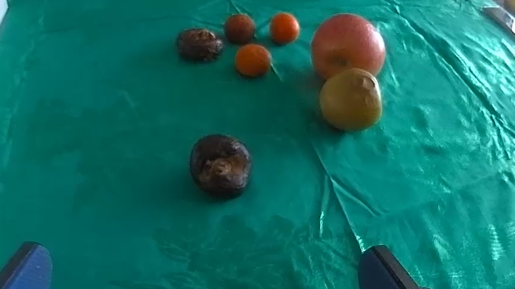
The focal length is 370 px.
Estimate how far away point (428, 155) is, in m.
0.272
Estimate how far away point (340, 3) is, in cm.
46.0
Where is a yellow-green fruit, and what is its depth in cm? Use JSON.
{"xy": [350, 98], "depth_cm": 26.3}
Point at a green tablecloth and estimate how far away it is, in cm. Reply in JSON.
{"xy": [148, 283], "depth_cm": 20.1}
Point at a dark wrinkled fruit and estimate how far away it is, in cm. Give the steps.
Location: (220, 166)
Opposite edges: (216, 198), (223, 134)
Span in the image = sqrt((223 - 216)**2 + (198 - 134)**2) = 64 px
Physical span ~ 4.1 cm
Depth = focal length * physical span / span in the image = 370 * 4.1 / 64 = 23.7 cm
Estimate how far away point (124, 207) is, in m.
0.237
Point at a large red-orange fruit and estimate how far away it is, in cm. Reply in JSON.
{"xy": [349, 44], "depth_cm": 28.8}
